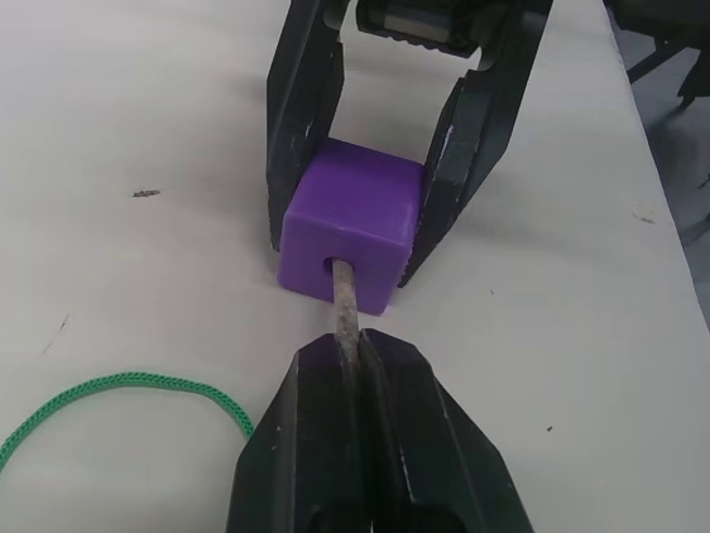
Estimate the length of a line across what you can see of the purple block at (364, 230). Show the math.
Real size ~ 3.2 cm
Endpoints: (288, 208), (413, 244)
Size in pixels = sqrt((413 - 288)**2 + (244 - 208)**2) = 130 px
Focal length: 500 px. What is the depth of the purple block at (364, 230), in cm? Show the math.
Distance = focal length * real size / size in pixels = 500 * 3.2 / 130 = 12.3 cm
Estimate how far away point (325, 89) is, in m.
0.13
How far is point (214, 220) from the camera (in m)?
0.15
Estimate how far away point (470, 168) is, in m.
0.12
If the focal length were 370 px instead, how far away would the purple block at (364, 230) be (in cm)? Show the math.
Distance = focal length * real size / size in pixels = 370 * 3.2 / 130 = 9.1 cm
